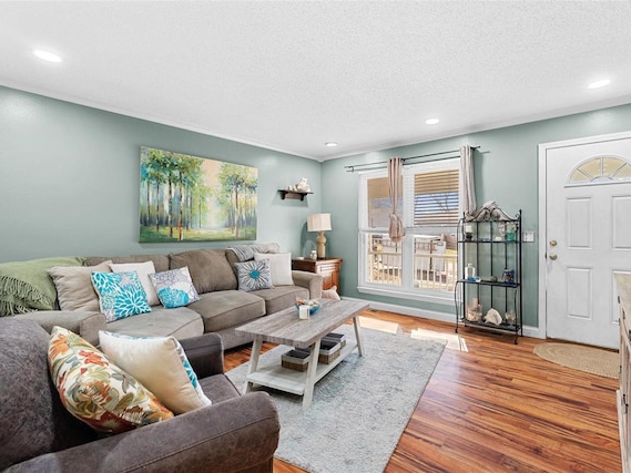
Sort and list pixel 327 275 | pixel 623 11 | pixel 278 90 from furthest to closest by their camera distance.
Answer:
1. pixel 327 275
2. pixel 278 90
3. pixel 623 11

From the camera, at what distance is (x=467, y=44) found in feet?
6.72

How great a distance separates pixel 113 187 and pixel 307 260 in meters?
2.55

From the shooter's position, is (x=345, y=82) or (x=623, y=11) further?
(x=345, y=82)

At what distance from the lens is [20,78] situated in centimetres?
260

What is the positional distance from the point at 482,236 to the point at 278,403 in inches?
118

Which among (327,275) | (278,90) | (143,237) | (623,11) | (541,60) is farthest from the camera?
(327,275)

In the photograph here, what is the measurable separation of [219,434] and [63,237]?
9.44 feet

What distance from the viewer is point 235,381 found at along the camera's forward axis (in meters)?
2.50

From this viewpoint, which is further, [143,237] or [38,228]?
[143,237]

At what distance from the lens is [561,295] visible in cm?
326

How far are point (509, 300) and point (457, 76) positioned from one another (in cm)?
255

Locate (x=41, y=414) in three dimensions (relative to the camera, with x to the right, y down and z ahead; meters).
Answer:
(-0.77, 0.50, 0.91)

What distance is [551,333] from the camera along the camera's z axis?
3.32m

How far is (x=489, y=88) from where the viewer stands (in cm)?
269

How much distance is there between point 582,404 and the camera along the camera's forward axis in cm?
210

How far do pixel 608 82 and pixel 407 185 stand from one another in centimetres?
224

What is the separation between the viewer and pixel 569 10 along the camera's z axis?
172 centimetres

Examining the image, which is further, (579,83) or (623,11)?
(579,83)

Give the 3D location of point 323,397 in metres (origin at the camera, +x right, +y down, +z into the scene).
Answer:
(0.06, 1.15, 2.24)

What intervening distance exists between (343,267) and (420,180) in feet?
5.98

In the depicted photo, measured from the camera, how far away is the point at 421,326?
3866 mm

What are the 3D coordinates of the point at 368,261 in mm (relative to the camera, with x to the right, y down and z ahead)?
(841, 400, 4882)
